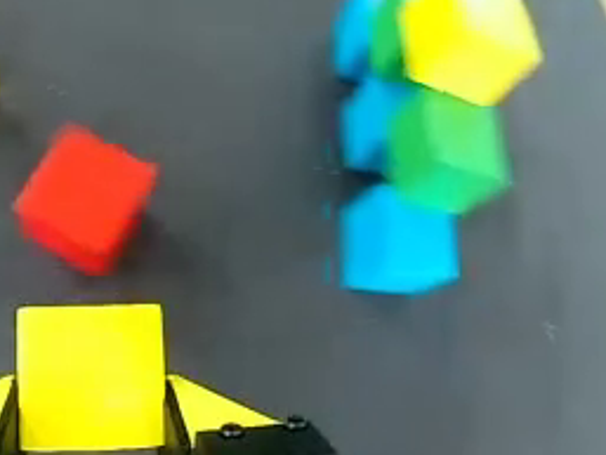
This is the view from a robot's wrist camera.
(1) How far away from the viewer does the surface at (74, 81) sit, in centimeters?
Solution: 16.6
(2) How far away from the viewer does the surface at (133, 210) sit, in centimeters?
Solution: 13.4
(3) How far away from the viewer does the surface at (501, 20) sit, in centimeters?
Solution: 13.1
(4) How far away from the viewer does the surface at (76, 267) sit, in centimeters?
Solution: 14.6
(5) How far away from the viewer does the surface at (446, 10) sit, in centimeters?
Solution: 13.6
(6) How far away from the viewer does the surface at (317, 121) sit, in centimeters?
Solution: 19.9
